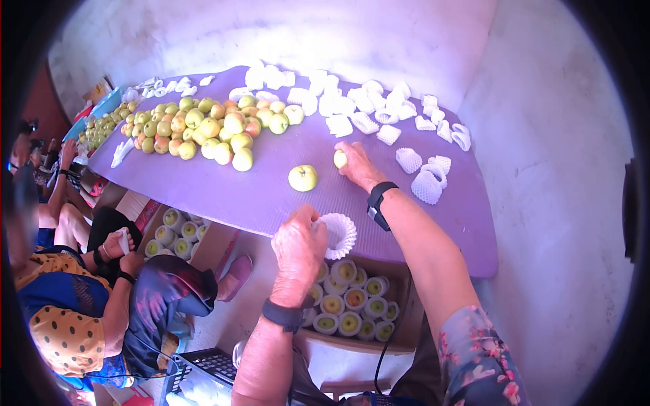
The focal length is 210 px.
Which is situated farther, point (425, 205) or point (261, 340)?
point (425, 205)

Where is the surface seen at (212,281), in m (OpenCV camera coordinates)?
(-0.329, 0.211, 0.529)

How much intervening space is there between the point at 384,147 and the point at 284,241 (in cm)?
44.4

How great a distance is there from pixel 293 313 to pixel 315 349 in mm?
533

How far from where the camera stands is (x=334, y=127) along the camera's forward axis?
59.4 centimetres

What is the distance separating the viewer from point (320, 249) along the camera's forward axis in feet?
0.938

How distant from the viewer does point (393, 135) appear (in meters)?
0.584

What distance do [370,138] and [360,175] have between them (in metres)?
0.261

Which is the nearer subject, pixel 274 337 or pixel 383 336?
pixel 274 337

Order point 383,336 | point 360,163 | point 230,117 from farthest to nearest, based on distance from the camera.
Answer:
1. point 383,336
2. point 230,117
3. point 360,163

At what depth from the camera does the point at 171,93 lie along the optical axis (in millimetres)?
835

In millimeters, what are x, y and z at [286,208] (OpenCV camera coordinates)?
(-82, -4, 461)

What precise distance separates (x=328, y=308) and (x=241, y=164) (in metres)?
0.515

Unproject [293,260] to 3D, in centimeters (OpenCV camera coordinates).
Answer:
(-4.0, 6.7, 27.0)

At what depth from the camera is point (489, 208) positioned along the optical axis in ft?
1.596

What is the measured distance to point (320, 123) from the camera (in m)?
0.620

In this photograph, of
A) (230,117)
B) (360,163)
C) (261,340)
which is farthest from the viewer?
(230,117)

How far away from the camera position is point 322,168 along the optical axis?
528mm

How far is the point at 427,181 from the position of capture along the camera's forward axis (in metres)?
0.455

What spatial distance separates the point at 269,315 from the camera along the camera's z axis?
24.4cm

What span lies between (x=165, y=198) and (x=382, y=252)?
583 mm

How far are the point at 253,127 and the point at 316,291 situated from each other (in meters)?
0.549
